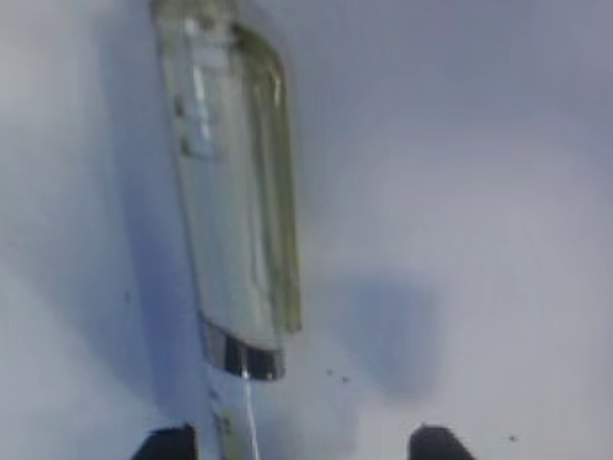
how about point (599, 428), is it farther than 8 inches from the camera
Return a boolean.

False

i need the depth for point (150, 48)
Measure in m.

0.12

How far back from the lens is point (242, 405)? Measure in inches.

5

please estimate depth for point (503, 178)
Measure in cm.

13

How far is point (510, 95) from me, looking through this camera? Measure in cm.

12

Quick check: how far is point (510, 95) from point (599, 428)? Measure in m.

0.06

